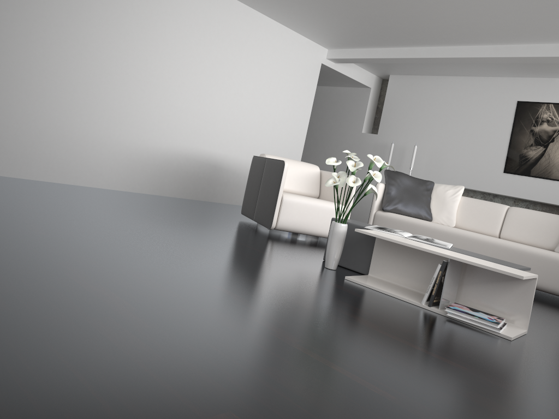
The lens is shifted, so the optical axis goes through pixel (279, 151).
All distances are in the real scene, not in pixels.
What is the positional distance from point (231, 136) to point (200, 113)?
58 centimetres

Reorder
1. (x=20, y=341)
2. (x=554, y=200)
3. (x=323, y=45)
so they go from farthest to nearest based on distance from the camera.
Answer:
(x=323, y=45) > (x=554, y=200) > (x=20, y=341)

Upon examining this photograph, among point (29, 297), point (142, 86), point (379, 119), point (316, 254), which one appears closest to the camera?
point (29, 297)

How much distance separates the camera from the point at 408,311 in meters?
2.47

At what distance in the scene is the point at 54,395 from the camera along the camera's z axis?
3.37 feet

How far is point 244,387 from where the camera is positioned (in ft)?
4.10

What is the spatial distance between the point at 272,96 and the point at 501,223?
10.7 feet

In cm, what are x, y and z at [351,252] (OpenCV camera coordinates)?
(50, 70, 332)

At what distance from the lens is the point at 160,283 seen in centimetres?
202

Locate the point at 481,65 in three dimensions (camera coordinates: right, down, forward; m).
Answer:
(2.69, -1.16, 6.41)

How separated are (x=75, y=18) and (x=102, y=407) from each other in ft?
14.0

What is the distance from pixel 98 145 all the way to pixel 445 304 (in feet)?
12.0

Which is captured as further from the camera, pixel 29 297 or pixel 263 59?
pixel 263 59

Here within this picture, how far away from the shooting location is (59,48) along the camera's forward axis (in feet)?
14.7

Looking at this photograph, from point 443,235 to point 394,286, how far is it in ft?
5.54

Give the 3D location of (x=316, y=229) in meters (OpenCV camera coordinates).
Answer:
(0.33, 0.70, 4.28)

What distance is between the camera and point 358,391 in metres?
1.38

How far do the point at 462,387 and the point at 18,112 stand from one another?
4159 mm

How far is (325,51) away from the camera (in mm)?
7211

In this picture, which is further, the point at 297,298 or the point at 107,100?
the point at 107,100

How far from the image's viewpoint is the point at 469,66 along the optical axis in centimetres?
660

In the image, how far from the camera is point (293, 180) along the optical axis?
15.8ft

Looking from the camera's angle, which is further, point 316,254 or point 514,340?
point 316,254
